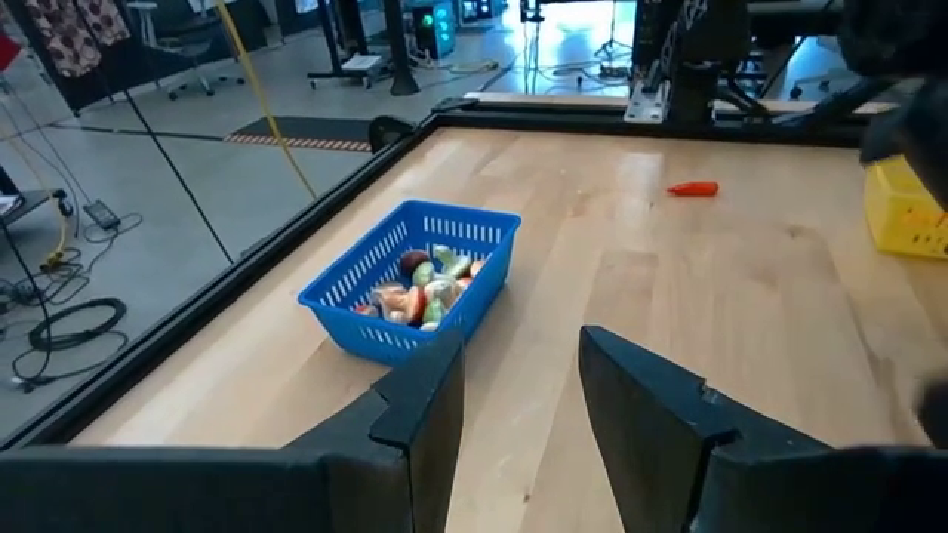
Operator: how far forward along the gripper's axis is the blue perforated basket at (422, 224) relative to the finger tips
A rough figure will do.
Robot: Roughly 33 centimeters
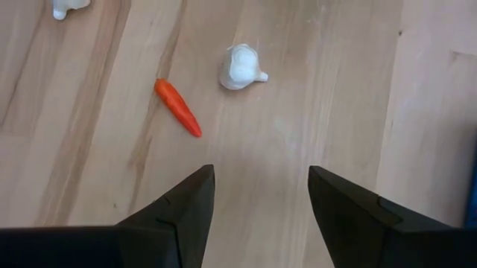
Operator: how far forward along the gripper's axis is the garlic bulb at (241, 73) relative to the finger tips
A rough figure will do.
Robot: Roughly 8 centimeters
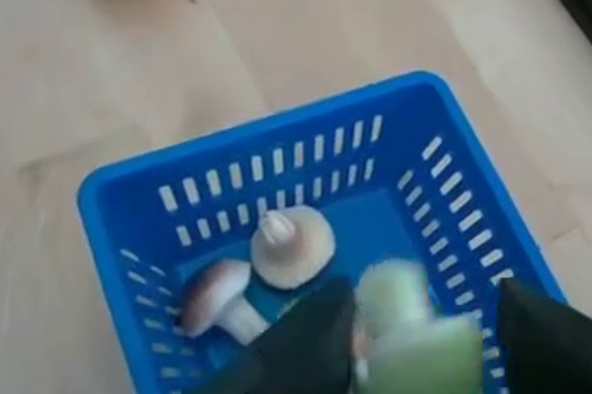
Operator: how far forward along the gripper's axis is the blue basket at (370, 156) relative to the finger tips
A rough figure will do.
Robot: Roughly 10 centimeters
